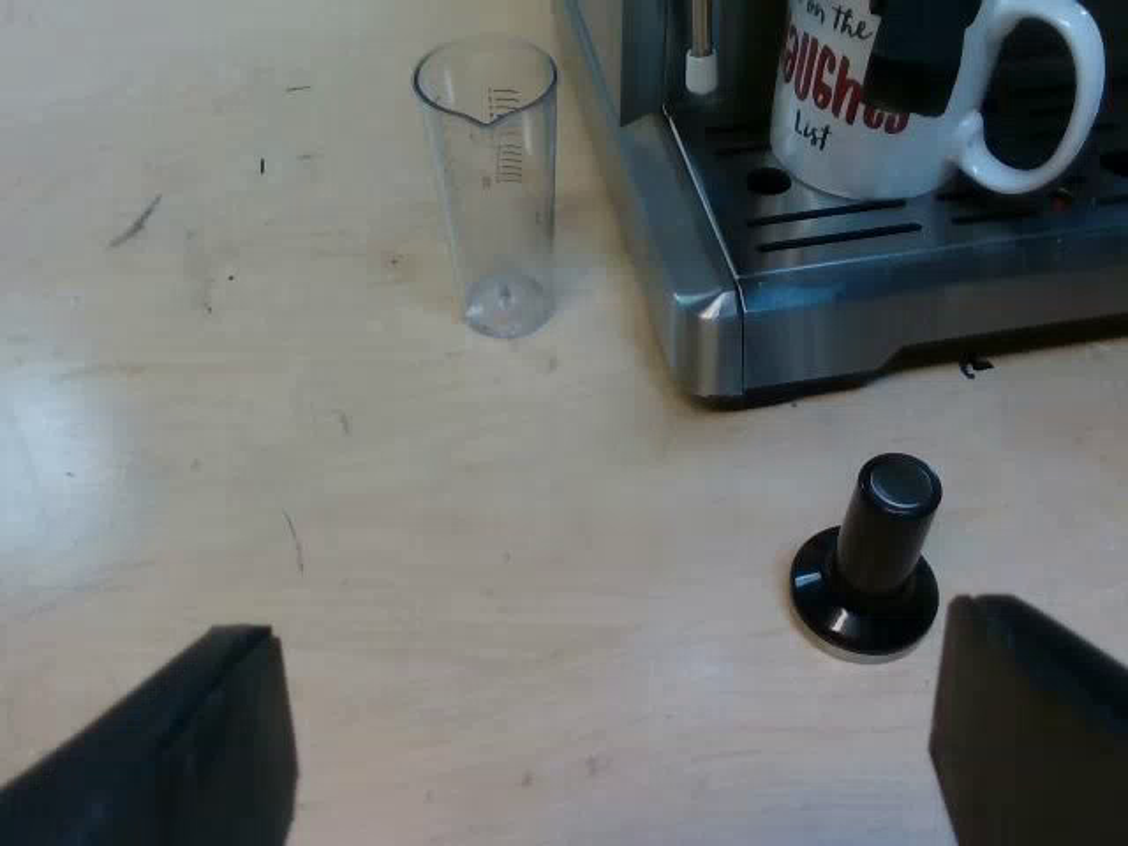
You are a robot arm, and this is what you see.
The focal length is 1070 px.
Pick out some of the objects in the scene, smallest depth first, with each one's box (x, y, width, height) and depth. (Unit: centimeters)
1. black coffee tamper: [791, 455, 152, 208]; 35.1 cm
2. silver espresso machine: [555, 0, 573, 405]; 39.9 cm
3. clear plastic measuring cup: [414, 35, 145, 303]; 41.0 cm
4. white mug: [772, 0, 333, 199]; 41.0 cm

